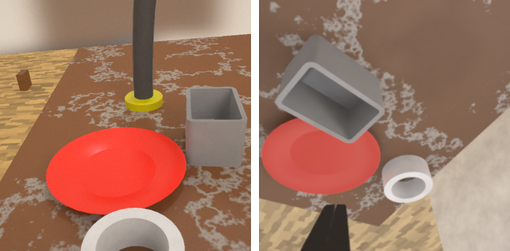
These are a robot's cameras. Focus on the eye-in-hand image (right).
**Question:** Which sits further from the lens, the bin at (327,95) or the plate at (318,159)?
**Answer:** plate

**Question:** Depth estimate for the point at (263,115), please. [m] Digits only.
**Answer:** 0.509

**Question:** checking depth order, the point at (398,8) or the point at (445,193) nearer the camera?
**Answer:** point at (398,8)

**Question:** Which object, the point at (274,45) or the point at (418,125), has more distance to the camera?
**Answer:** point at (418,125)

**Question:** Tell me how far into the scene the point at (423,233) sits, measured from the camera. [m] Digits only.
**Answer:** 2.764

**Question:** What's the length of the vector from the bin at (327,95) to the point at (274,45)? [m] Digits only.
**Answer:** 0.111

**Question:** Please determine how far apart the plate at (318,159) and the point at (263,115) are. [m] Digits only.
**Answer:** 0.139

